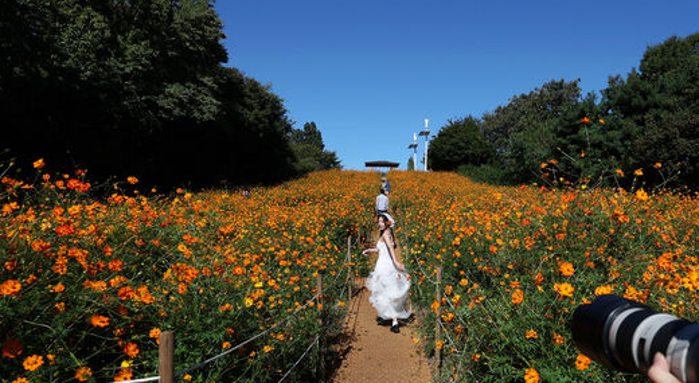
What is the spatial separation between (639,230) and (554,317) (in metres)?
1.86

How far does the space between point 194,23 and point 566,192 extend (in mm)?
21476

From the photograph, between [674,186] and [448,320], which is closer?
[448,320]

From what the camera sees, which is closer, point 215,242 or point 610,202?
point 610,202

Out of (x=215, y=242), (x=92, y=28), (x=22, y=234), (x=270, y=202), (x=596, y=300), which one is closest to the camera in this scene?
(x=596, y=300)

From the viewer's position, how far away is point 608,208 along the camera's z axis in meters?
3.42

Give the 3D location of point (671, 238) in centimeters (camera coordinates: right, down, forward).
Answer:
(331, 49, 350)

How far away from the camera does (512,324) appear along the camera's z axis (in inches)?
91.5

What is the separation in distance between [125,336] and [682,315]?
346 cm

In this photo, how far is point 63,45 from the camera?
1562 centimetres

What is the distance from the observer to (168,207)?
17.7 ft

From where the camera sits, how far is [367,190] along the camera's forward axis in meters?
18.8

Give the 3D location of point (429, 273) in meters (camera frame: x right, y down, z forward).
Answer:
(1.26, 1.28, 5.63)

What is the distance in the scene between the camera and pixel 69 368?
6.61 feet

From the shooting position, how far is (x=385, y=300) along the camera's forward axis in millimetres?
5639

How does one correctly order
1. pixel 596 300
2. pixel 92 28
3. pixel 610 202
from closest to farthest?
1. pixel 596 300
2. pixel 610 202
3. pixel 92 28

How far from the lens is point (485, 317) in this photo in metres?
2.78

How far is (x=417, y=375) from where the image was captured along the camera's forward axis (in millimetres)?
4224

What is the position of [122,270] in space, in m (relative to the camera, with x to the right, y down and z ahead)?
(-1.85, 0.67, 3.31)

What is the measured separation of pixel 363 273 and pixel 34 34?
1308 centimetres

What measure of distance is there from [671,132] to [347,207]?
474 inches

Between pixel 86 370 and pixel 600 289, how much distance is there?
266 centimetres

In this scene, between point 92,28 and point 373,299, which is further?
point 92,28
